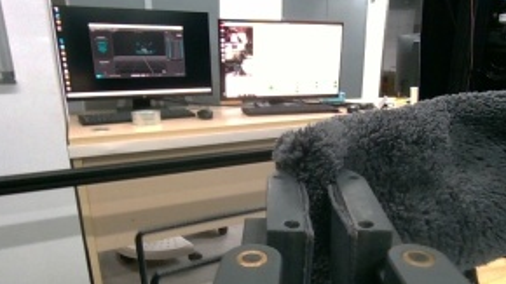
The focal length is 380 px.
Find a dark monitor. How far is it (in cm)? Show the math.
Position in the image: (280, 54)
Edge pixels: (280, 21), (280, 98)
Span in pixels = 98 - 21 = 77 px
Physical span ≈ 34.4 cm
Distance = focal length × physical span / span in pixels = 380 × 34.4 / 77 = 169.8 cm
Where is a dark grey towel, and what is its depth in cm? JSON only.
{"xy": [438, 152], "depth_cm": 15.2}
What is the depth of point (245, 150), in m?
1.12
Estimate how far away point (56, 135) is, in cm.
113.7
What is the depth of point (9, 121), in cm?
106.9
